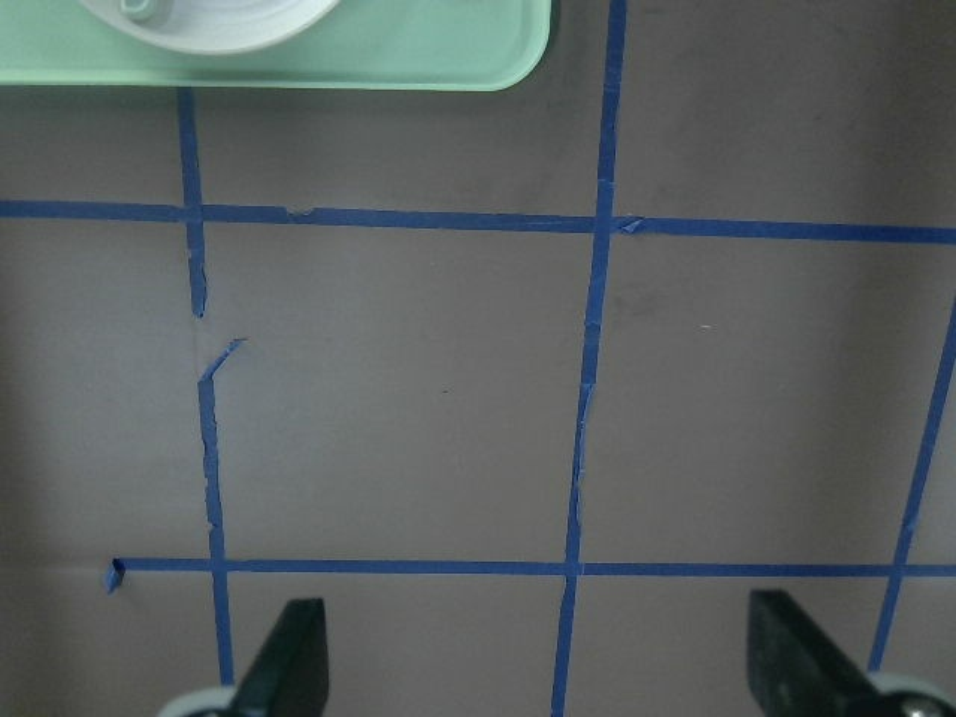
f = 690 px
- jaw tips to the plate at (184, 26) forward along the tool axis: 23.7 centimeters
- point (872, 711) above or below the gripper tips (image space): below
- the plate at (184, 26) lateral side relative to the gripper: left
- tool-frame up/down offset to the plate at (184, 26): 21.6 centimeters up
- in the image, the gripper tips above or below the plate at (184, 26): below
